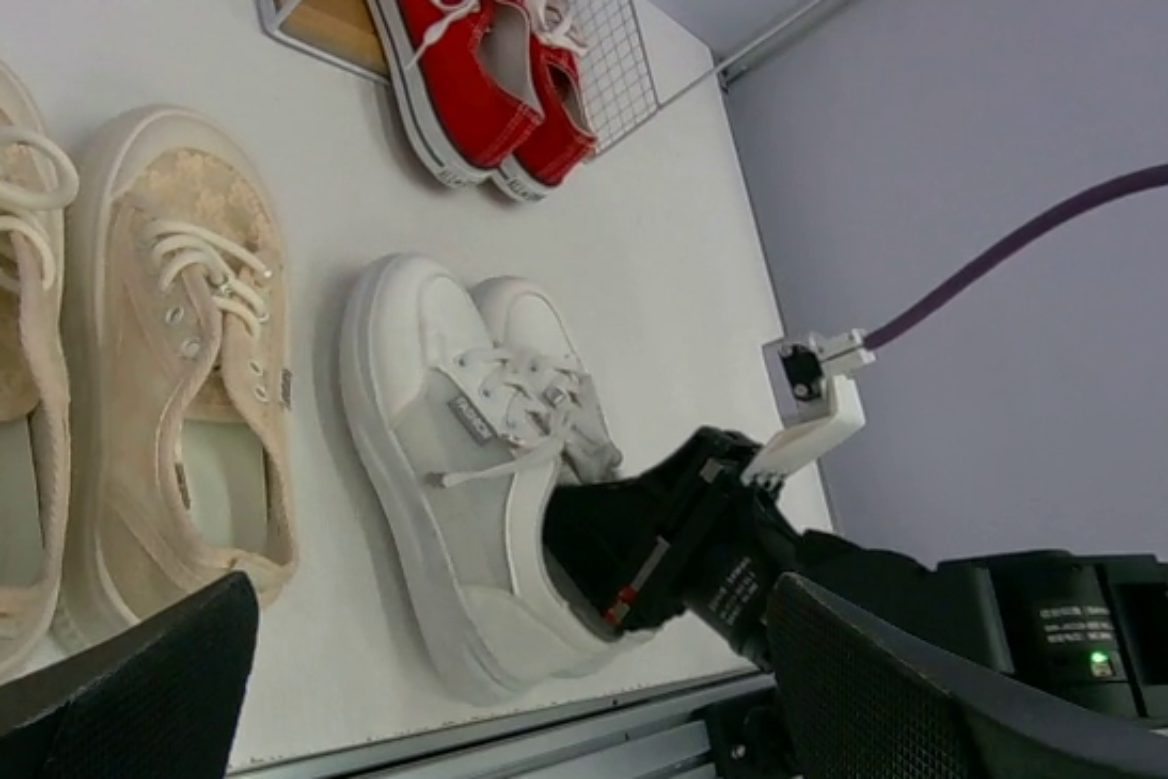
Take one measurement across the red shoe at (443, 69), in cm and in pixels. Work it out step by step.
Physical size ≈ 9.1 cm
Edge pixels: (394, 84), (533, 42)
Size in pixels = √((533 − 394)² + (84 − 42)²) = 145 px
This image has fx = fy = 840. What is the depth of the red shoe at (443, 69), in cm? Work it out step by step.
Distance = focal length × physical size / size in pixels = 840 × 9.1 / 145 = 52.7 cm
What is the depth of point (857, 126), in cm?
95.3
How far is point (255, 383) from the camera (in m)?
0.33
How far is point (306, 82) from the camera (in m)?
0.49
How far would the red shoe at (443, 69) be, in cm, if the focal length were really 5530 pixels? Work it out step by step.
Distance = focal length × physical size / size in pixels = 5530 × 9.1 / 145 = 347.1 cm
